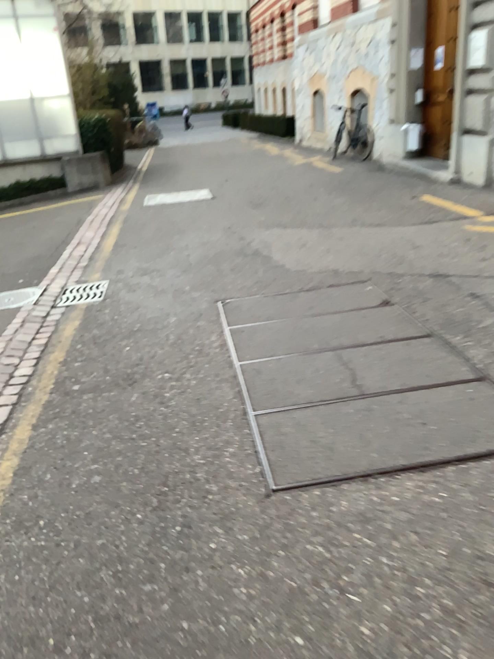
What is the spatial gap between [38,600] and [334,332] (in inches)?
87.2

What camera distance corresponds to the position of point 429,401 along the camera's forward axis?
253 centimetres

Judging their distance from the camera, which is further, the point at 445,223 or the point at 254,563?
the point at 445,223

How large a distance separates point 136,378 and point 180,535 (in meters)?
1.32

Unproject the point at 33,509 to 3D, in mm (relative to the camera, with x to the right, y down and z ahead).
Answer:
(-799, 704, 2068)

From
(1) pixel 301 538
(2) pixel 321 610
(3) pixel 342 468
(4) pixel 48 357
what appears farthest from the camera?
(4) pixel 48 357

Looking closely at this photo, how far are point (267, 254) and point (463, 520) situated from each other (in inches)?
130

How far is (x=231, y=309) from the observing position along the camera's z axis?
13.0ft

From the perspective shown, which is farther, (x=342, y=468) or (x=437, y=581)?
(x=342, y=468)

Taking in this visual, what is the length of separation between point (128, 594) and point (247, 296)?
108 inches

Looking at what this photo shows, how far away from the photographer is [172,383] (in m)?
2.97

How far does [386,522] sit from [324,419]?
2.28ft

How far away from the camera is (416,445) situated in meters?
2.24

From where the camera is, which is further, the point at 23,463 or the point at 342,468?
the point at 23,463

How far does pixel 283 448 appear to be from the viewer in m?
2.30

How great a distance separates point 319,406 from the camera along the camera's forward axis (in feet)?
8.49

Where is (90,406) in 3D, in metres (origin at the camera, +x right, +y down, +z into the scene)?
(-0.79, 0.43, 2.79)

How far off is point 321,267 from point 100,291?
184 cm

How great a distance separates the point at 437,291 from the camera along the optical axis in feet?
12.6

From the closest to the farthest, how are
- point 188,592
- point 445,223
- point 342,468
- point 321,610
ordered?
point 321,610, point 188,592, point 342,468, point 445,223

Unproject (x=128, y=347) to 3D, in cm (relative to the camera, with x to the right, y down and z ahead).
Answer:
(-74, 16, 349)

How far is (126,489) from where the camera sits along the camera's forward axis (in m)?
2.14

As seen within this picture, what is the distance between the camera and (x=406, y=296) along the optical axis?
12.5ft
